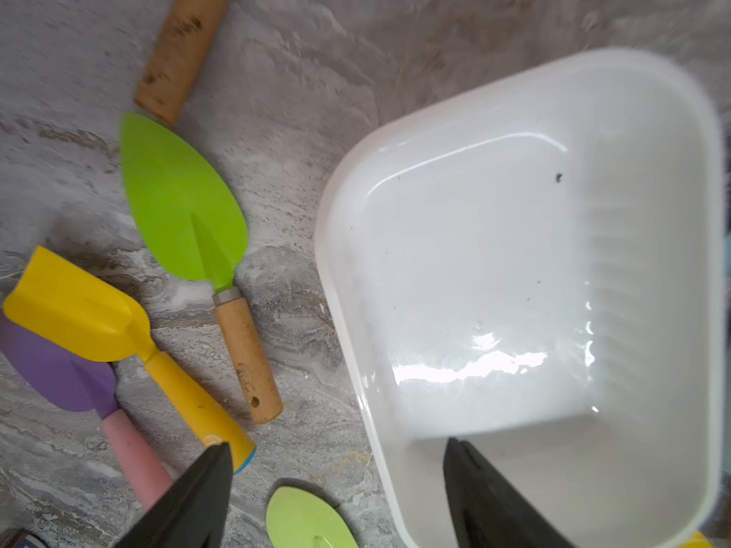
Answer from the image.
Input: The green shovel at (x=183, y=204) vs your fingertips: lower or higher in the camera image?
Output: Higher
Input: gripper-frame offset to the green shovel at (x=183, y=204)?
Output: Left: 0.099 m, up: 0.040 m, forward: 0.133 m
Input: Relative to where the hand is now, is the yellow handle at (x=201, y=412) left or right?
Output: Left
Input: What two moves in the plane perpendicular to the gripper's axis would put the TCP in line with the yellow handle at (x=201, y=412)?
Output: Left: 0.099 m, down: 0.092 m
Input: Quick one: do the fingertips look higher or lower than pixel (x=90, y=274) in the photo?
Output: Lower
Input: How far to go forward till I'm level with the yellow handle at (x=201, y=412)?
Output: 0.096 m
